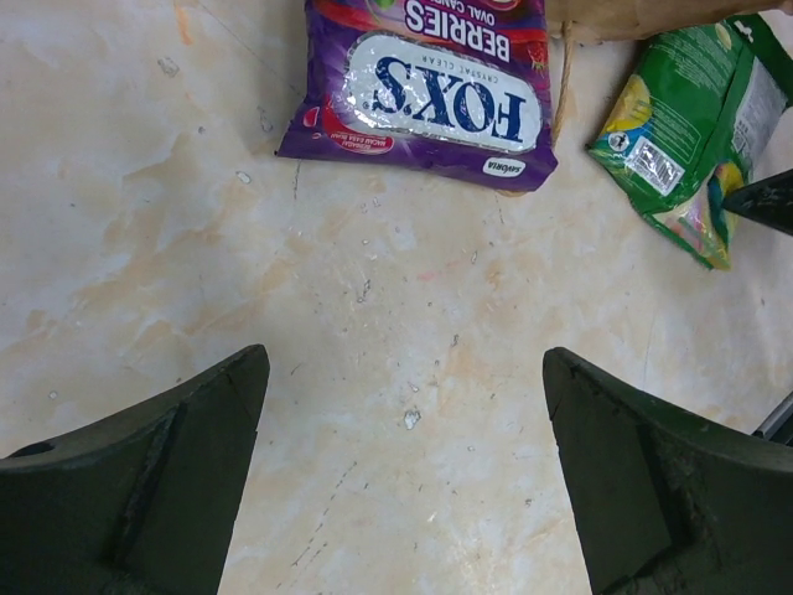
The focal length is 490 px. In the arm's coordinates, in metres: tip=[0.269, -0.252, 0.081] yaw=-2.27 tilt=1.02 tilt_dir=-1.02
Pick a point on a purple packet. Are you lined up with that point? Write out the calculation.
Purple packet: pixel (436, 86)
Where the gripper would land if lowered straight down: (337, 352)
Error right in the picture ~ 0.025 m
Error up in the picture ~ 0.105 m
Picture right, in the arm's axes = (cos(yaw), sin(yaw)) = (cos(-2.27), sin(-2.27)) = (-0.644, -0.765)
Picture up, in the arm's axes = (-sin(yaw), cos(yaw)) = (0.765, -0.644)
Move = error right * picture right + error up * picture up = 0.025 * (-0.644, -0.765) + 0.105 * (0.765, -0.644) = (0.064, -0.087) m
Goal = tip + move = (0.269, -0.252) + (0.064, -0.087) = (0.333, -0.339) m
Distance to move = sqrt(0.064**2 + (-0.087)**2) = 0.108 m
Lined up (within 0.02 m)? 0.108 >= 0.02, so no
